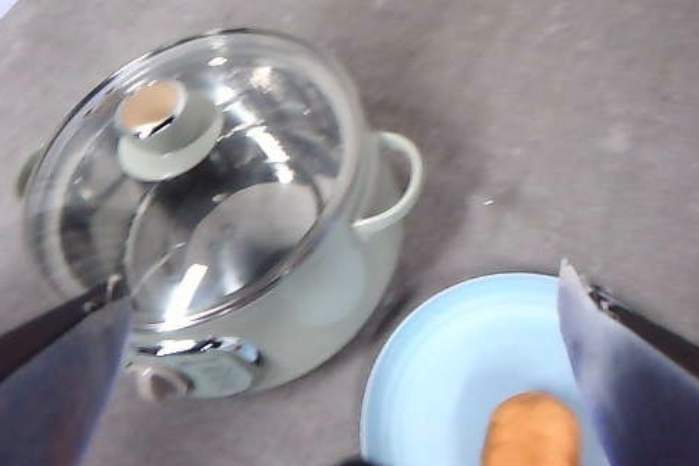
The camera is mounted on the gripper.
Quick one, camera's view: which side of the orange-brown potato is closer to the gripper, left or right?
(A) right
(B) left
B

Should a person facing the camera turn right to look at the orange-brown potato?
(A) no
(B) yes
A

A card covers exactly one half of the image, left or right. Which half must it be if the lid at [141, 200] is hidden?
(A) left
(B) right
A

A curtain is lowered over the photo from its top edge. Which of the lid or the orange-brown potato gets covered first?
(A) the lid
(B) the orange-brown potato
A

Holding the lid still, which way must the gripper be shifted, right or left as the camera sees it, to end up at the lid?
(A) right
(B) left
B

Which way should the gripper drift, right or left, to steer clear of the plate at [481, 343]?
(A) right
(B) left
B

